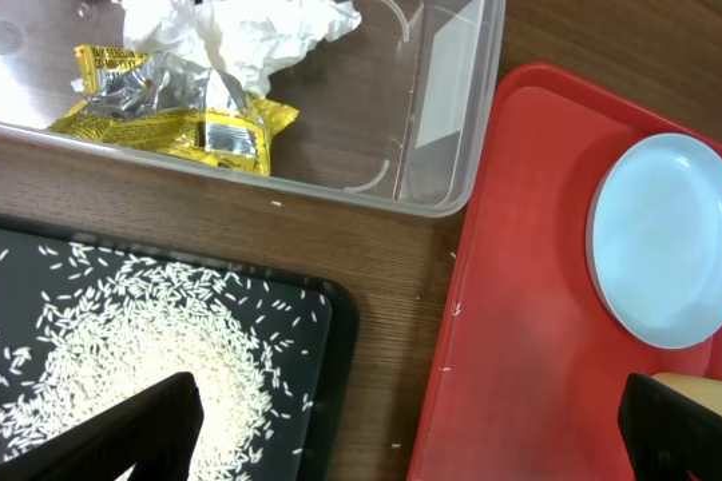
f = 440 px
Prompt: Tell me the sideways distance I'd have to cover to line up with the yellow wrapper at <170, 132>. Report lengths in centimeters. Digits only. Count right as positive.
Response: -13.3

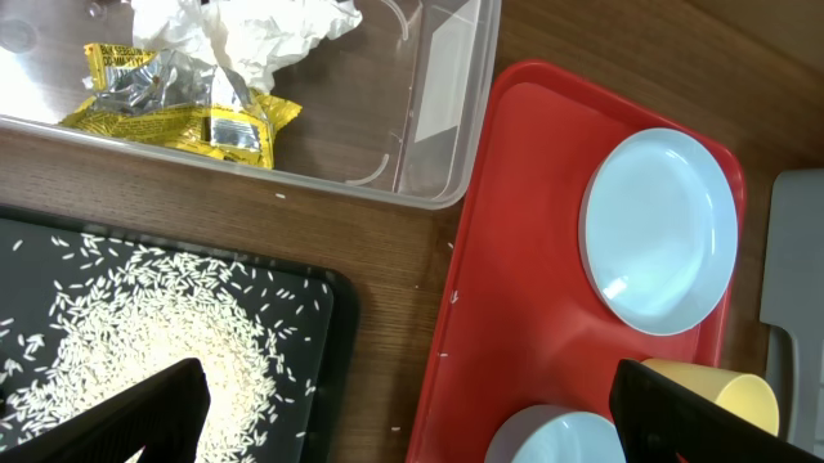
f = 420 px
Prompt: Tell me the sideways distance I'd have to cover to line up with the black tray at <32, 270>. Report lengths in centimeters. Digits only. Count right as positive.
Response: -21.6

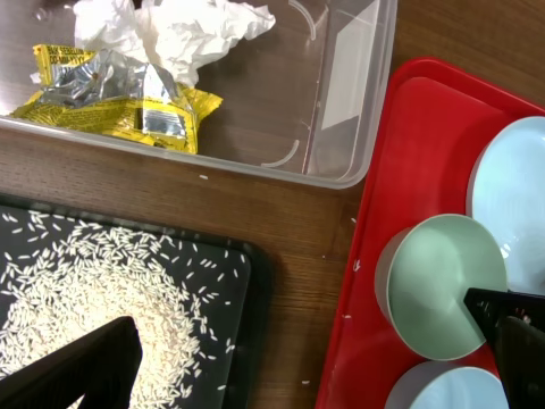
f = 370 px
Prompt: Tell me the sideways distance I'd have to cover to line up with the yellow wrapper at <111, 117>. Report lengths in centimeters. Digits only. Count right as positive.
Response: -13.4

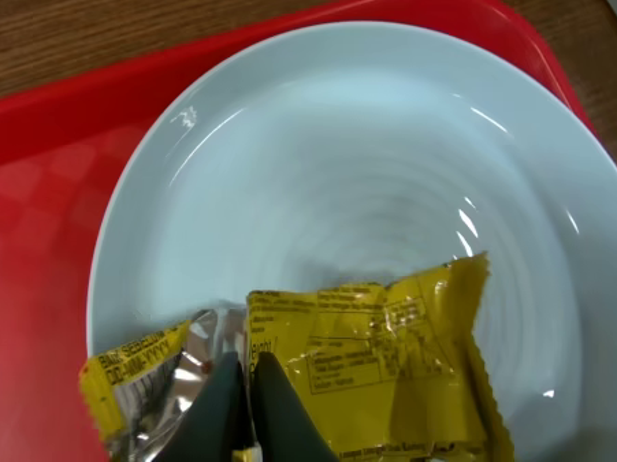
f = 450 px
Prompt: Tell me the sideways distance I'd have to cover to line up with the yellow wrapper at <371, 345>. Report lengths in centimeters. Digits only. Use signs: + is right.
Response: 3.2

